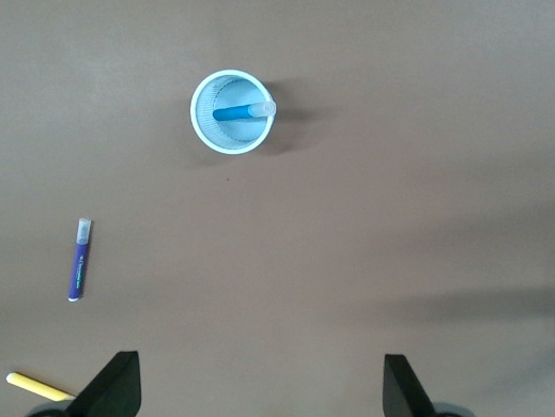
(1) Would you say the spot at (451, 312) lies more than 90 centimetres from where the camera is? Return JSON.
Solution: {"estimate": false}
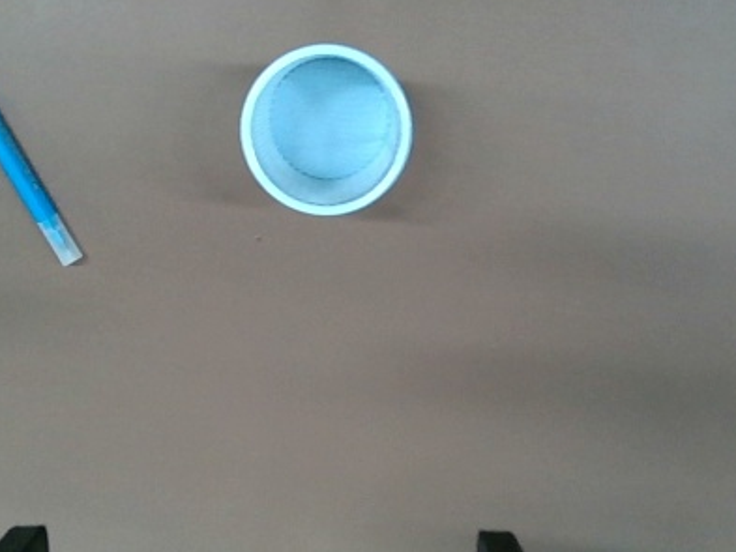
(2) Would you say the blue cup near (328, 131) lies more than 61 centimetres from where the camera is? Return JSON.
Solution: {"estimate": false}
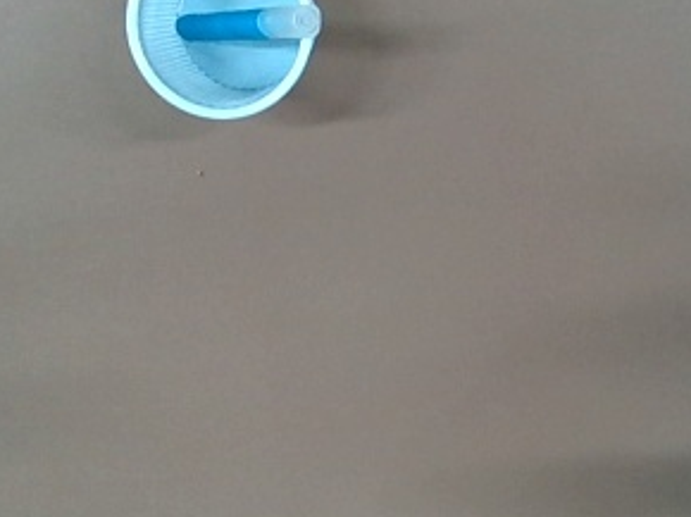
(3) Would you say the spot at (580, 279) lies more than 40 centimetres from where the camera is? Return JSON.
Solution: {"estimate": true}
